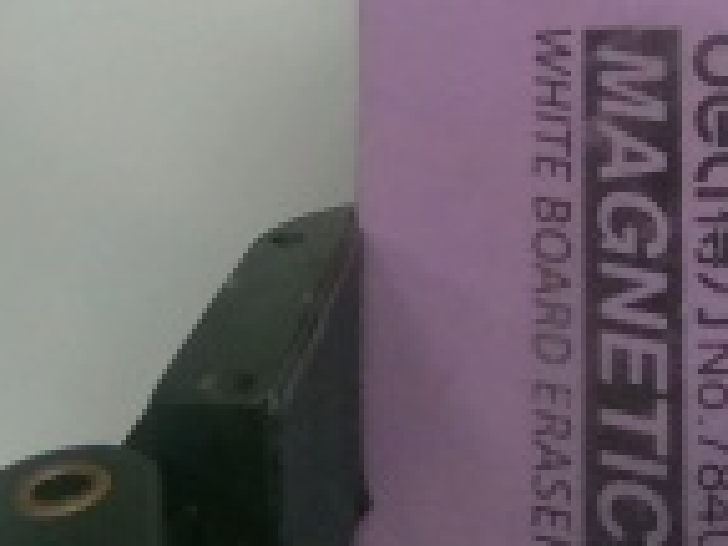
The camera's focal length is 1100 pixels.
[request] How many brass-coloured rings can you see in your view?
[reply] There is one brass-coloured ring, at the lower left.
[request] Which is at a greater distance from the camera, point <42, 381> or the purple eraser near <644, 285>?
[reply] Point <42, 381>.
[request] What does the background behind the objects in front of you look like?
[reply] It is a plain, pale grey or off-white surface.
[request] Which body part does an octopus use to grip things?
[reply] An octopus grips things with the suckers on its arms.
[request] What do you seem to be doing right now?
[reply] Handling a whiteboard eraser
